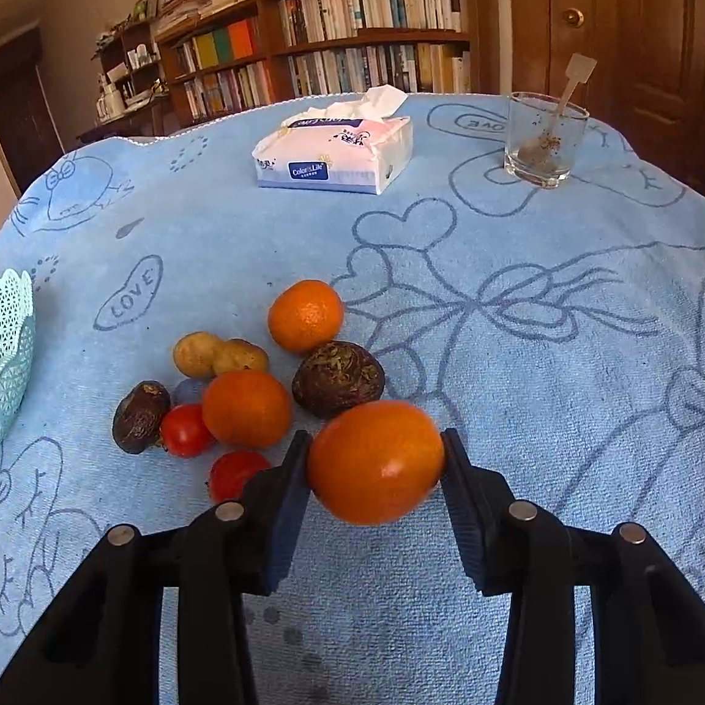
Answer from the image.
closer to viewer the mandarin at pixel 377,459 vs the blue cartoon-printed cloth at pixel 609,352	the mandarin
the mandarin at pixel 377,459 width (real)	40mm
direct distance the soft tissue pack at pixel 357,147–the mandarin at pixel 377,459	255mm
